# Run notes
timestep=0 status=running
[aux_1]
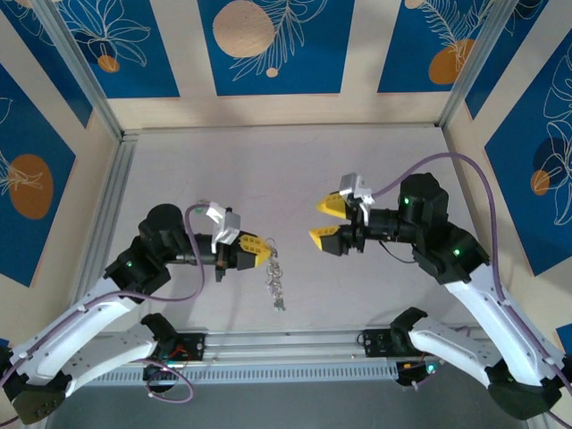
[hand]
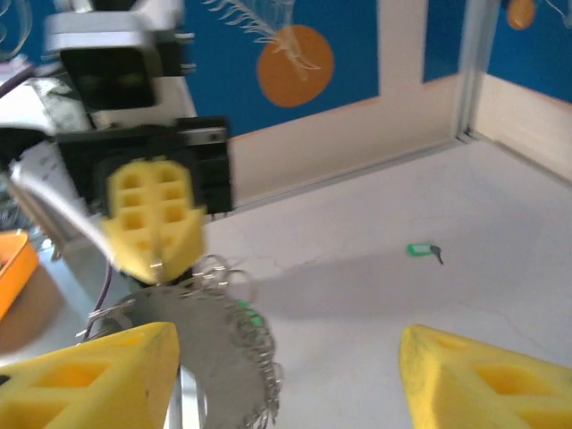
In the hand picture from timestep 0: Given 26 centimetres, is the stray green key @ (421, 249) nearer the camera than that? No.
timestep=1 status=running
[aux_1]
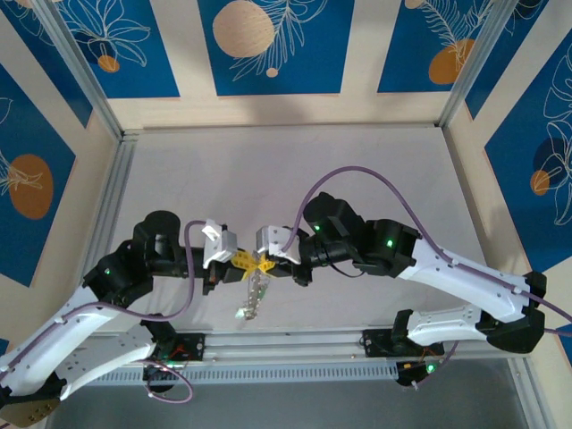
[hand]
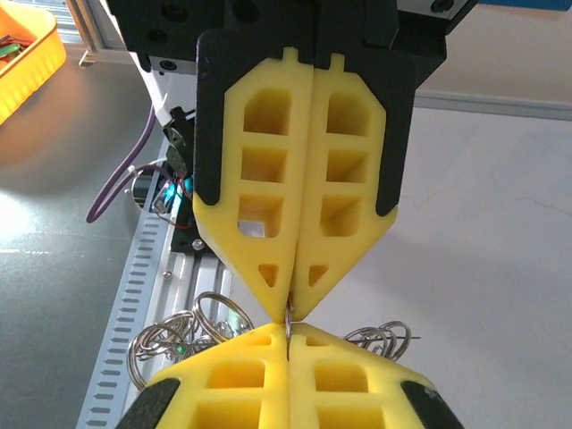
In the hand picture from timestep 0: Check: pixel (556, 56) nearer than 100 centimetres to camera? Yes.
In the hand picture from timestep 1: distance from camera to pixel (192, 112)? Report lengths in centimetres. 35.0 centimetres.
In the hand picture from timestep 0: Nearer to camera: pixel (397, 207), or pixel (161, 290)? Pixel (161, 290).
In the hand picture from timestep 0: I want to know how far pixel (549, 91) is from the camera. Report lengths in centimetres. 66.7 centimetres.
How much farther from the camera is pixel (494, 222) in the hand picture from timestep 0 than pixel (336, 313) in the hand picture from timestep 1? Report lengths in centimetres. 21.0 centimetres.
